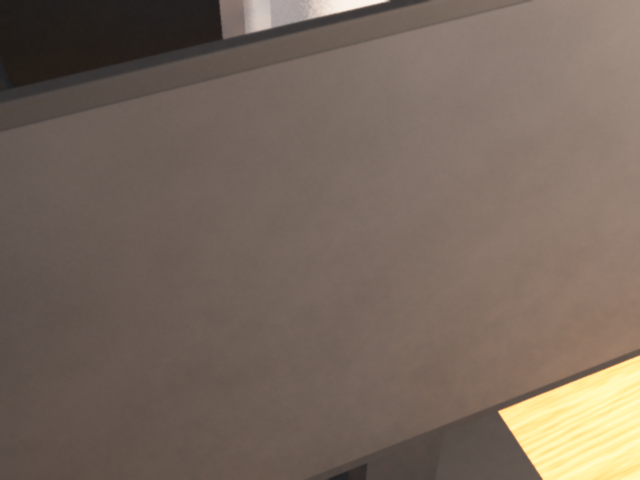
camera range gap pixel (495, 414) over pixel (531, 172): 0.281 m.
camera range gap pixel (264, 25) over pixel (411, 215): 0.367 m.
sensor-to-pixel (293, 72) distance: 0.297 m.
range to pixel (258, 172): 0.322 m.
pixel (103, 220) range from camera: 0.308 m.
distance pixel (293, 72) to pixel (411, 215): 0.104 m.
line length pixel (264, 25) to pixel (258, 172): 0.451 m.
